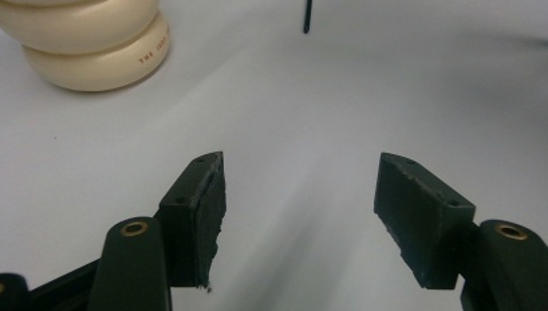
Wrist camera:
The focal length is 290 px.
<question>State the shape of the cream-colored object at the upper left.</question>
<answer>Round, with stacked bulging rings</answer>
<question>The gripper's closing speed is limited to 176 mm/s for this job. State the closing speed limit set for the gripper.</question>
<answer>176 mm/s</answer>
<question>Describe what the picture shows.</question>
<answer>Two black gripper fingers are open over a plain pale surface, with a cream-colored ridged object at the upper left and the end of a thin dark stick at the top.</answer>
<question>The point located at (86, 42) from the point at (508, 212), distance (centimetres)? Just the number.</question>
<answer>29.0</answer>
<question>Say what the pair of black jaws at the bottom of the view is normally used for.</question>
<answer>Gripping and holding objects</answer>
